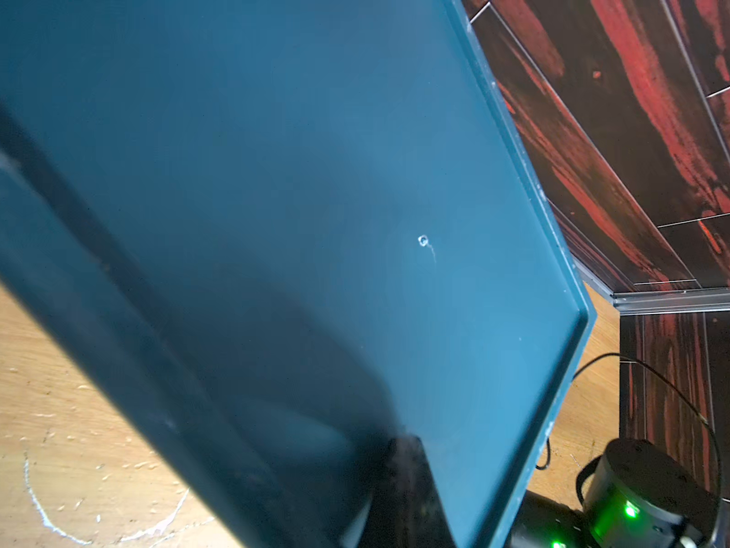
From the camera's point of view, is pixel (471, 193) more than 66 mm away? Yep
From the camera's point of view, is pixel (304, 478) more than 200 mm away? Nope
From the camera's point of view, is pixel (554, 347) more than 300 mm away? Nope
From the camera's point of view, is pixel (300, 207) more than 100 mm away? Nope
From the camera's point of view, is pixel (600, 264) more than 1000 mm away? Nope
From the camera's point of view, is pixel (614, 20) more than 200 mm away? Yep
